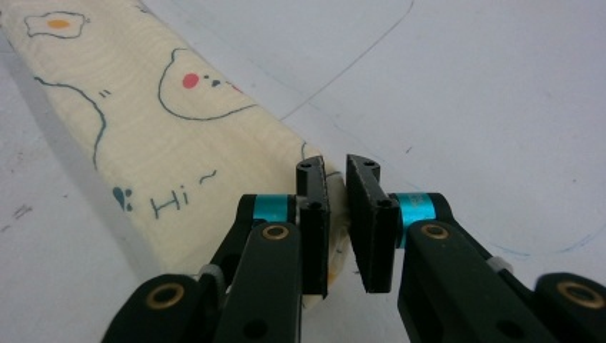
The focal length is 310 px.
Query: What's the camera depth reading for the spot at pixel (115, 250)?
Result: approx. 13.5 centimetres
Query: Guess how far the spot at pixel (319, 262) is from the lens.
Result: approx. 7.5 centimetres
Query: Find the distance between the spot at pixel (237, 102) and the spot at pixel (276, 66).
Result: approx. 5.5 centimetres
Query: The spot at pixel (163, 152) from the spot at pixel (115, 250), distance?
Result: approx. 5.4 centimetres
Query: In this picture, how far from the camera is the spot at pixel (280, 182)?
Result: approx. 10.7 centimetres
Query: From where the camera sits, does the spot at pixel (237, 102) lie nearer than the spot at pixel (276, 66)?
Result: yes
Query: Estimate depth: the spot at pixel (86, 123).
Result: approx. 12.6 centimetres
